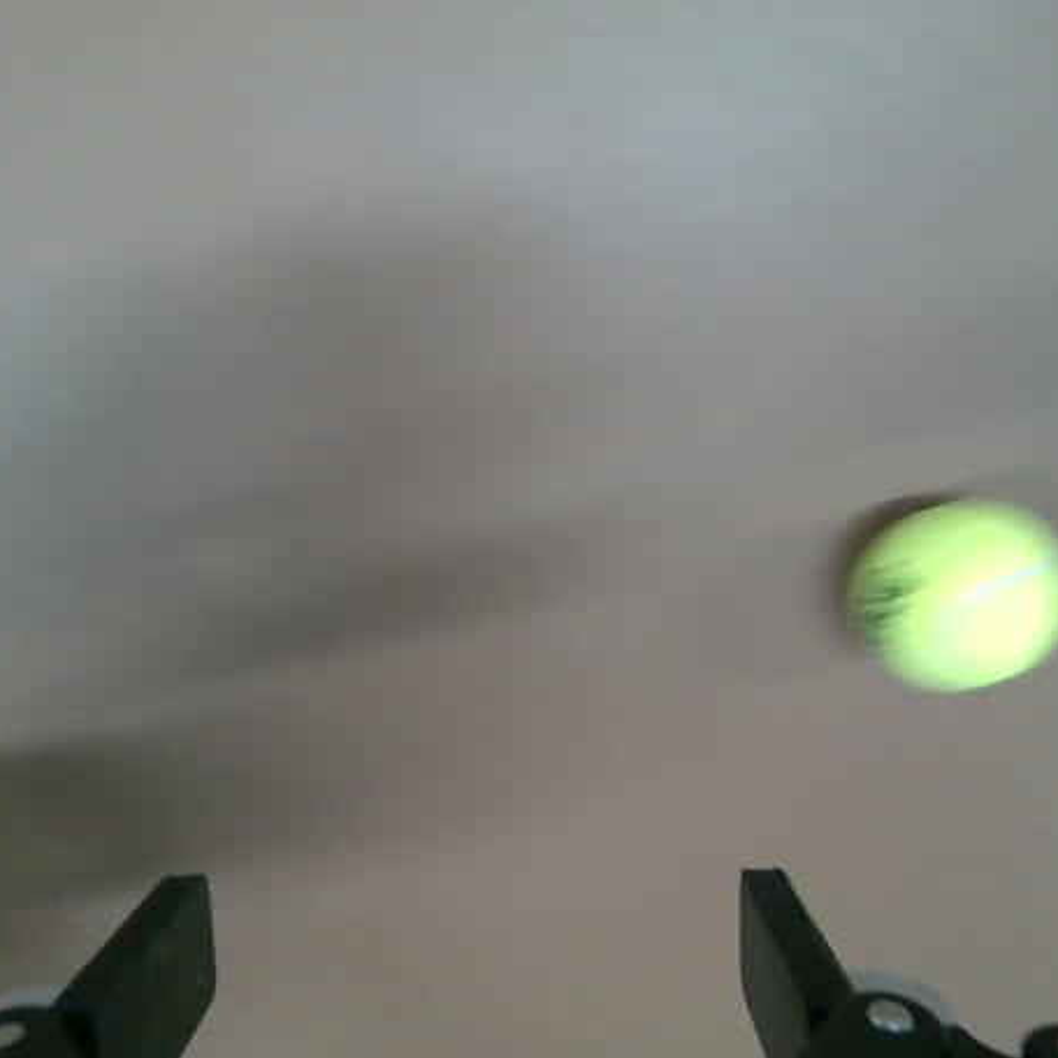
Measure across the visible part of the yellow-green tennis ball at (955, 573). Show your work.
Actual size: about 6.6 cm
Endpoints: (924, 510), (1008, 678)
Size in pixels = sqrt((1008 - 924)^2 + (678 - 510)^2) = 188 px
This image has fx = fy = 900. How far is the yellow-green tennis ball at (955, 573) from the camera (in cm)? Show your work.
Depth = focal length * actual size / size in pixels = 900 * 6.6 / 188 = 31.6 cm
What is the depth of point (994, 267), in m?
0.322
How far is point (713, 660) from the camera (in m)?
0.383
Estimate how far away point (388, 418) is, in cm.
34.0
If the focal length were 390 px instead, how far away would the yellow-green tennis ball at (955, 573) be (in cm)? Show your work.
Depth = focal length * actual size / size in pixels = 390 * 6.6 / 188 = 13.7 cm
